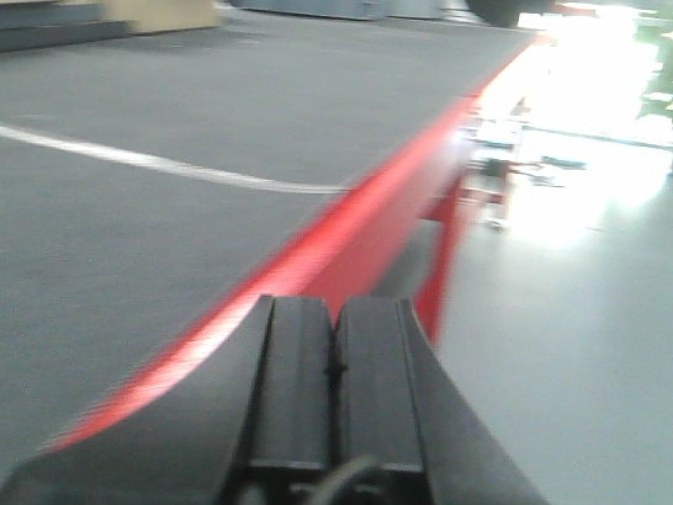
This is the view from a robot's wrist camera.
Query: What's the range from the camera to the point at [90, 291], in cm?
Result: 38.2 centimetres or so.
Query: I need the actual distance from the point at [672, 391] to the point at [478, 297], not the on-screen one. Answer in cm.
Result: Roughly 57.3 centimetres.
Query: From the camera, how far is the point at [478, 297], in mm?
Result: The camera is 1958 millimetres from the point at [478, 297].
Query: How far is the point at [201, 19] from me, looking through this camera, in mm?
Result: 1617 millimetres from the camera.
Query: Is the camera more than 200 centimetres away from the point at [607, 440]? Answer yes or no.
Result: no
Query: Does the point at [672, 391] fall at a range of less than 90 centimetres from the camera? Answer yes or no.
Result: no
